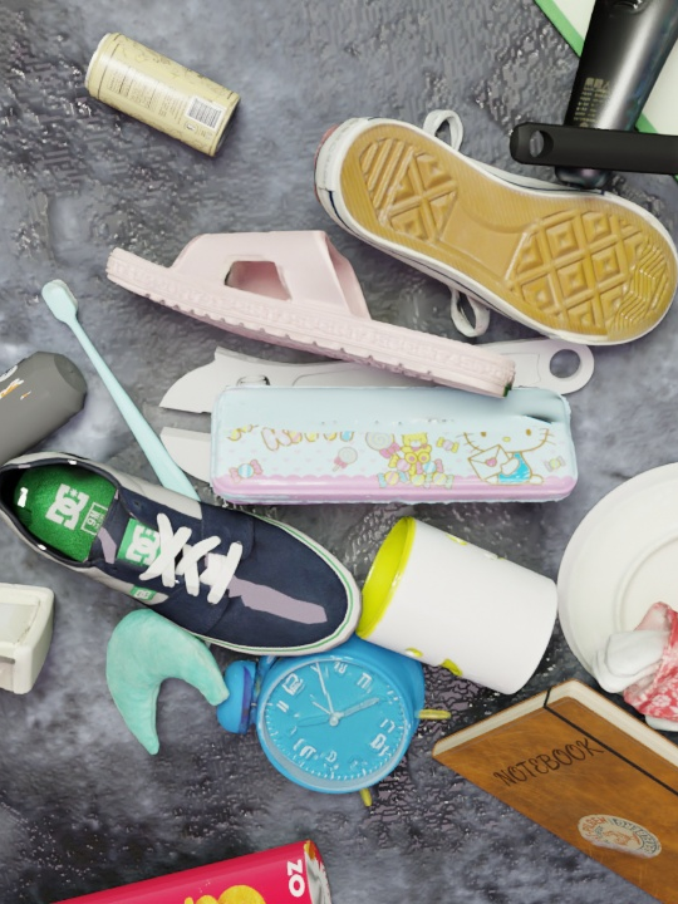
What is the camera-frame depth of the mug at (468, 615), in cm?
73.4
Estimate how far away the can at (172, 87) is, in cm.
65.3
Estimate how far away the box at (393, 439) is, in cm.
69.1
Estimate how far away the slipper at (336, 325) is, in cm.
65.7
